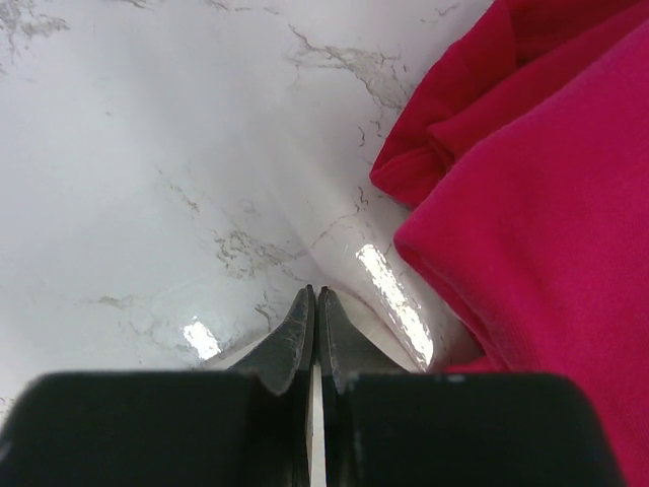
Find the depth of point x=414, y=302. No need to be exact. 158mm.
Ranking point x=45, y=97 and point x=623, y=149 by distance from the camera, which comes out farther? Point x=45, y=97.
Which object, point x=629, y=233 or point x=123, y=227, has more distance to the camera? Point x=123, y=227.
